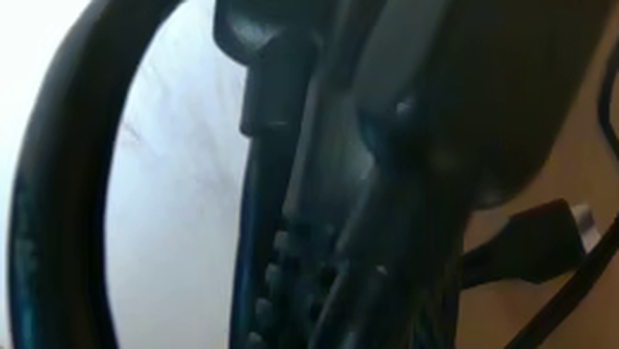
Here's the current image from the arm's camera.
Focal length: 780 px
1. Between the spot at (436, 89) and the spot at (166, 328), which is further from where the shot was taken?
[a] the spot at (166, 328)
[b] the spot at (436, 89)
[a] the spot at (166, 328)
2. distance the spot at (436, 89) and the spot at (216, 247)
[a] 72.2 cm
[b] 41.7 cm
[c] 14.0 cm
[d] 24.1 cm
[a] 72.2 cm
3. The spot at (216, 247) or the spot at (472, 80): which one is nearer the camera?
[a] the spot at (472, 80)
[b] the spot at (216, 247)
[a] the spot at (472, 80)
4. I want to know how far the spot at (593, 343) is from the camera.
[a] 16.7 cm
[b] 31.4 cm
[c] 111.0 cm
[d] 59.1 cm
[d] 59.1 cm
5. Which is the closer of the two, the spot at (586, 175) or the spot at (163, 273)?
[a] the spot at (586, 175)
[b] the spot at (163, 273)
[a] the spot at (586, 175)
